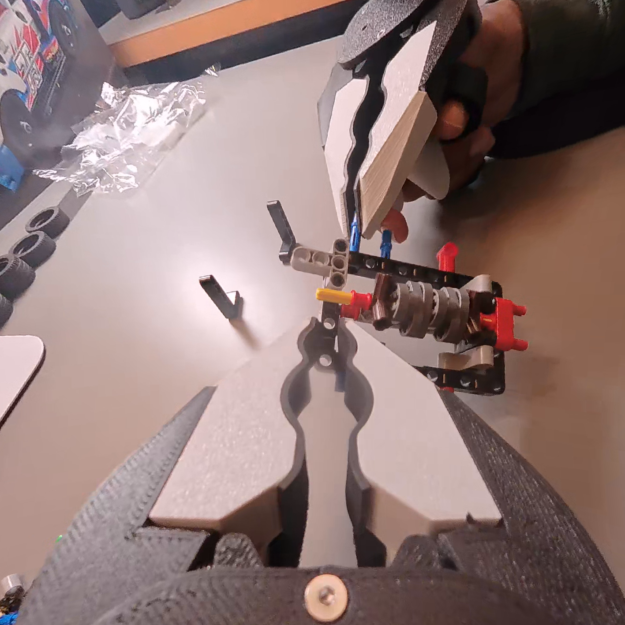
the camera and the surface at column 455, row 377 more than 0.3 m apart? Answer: nope
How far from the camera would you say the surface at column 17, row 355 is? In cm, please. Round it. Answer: 30 cm
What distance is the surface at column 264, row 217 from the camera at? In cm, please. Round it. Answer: 33 cm
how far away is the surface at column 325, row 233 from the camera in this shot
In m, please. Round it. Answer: 0.29 m
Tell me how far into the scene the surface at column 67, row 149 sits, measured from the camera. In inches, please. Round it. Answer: 21 in
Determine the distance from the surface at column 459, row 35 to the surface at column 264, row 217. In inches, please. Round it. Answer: 8 in
